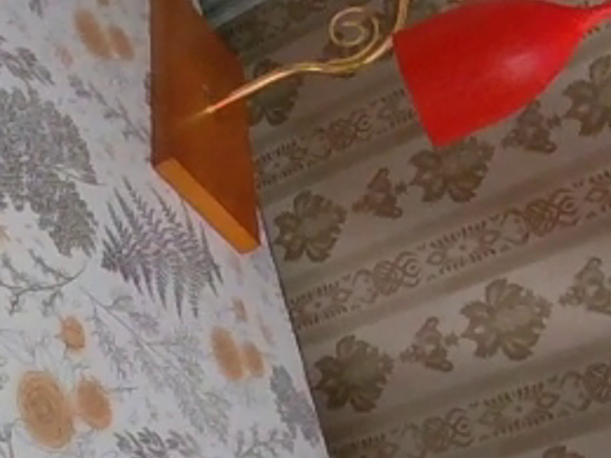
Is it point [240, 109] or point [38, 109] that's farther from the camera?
point [240, 109]
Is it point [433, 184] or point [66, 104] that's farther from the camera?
point [433, 184]
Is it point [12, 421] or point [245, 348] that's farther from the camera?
point [245, 348]
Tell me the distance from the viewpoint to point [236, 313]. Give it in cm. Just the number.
67.1
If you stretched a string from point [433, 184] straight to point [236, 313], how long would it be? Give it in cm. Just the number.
23.0
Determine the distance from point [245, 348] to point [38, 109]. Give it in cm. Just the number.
23.4
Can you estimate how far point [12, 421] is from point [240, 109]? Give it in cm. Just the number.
45.0
